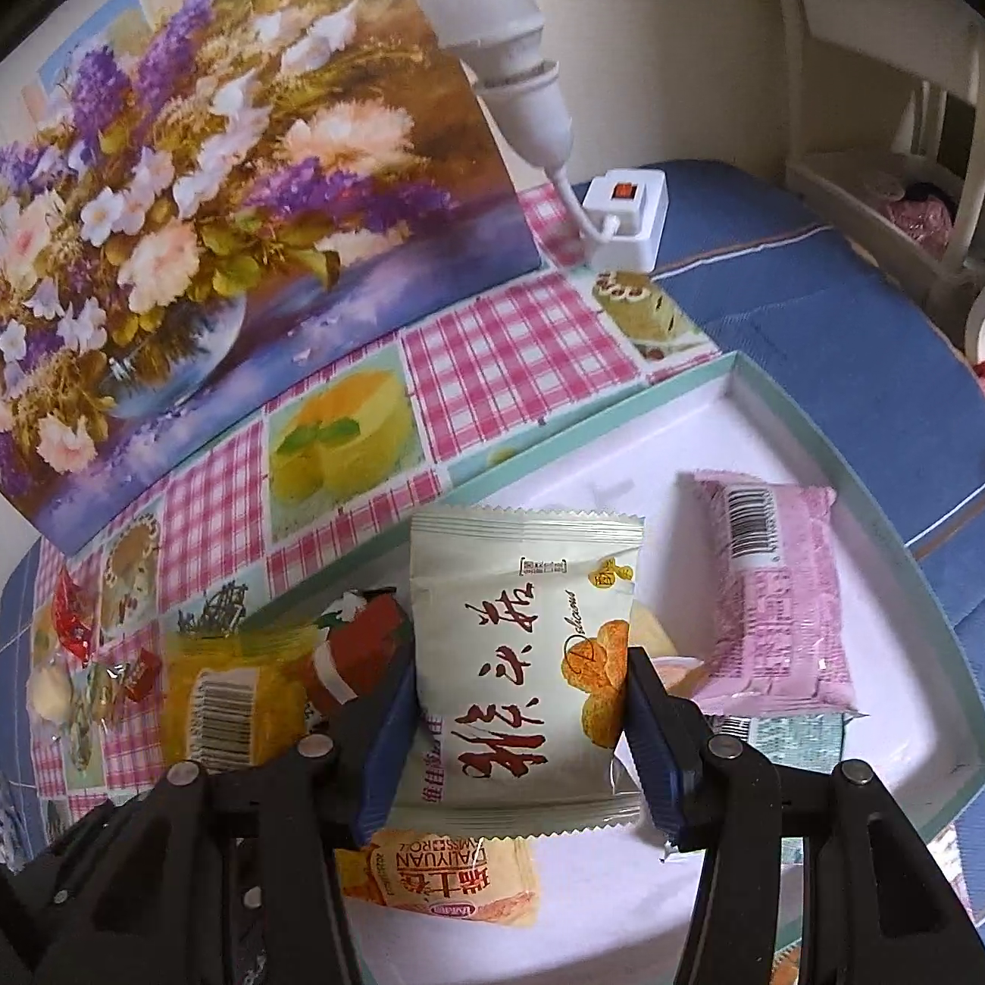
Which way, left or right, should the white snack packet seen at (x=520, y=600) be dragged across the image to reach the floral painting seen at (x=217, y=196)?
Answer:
left
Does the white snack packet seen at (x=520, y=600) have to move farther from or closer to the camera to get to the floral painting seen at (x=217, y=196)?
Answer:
farther
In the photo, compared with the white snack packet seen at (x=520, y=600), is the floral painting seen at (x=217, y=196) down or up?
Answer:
up
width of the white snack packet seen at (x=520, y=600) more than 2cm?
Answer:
Yes.
